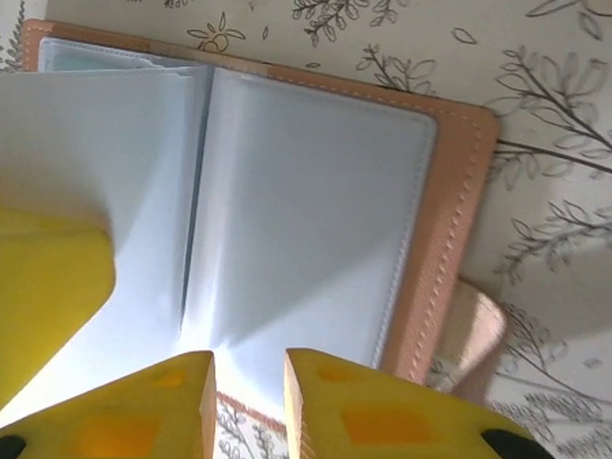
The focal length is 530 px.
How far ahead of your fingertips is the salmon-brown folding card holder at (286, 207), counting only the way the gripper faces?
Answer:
approximately 5.6 cm
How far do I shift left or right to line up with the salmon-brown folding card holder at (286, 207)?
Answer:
right 1.1 cm
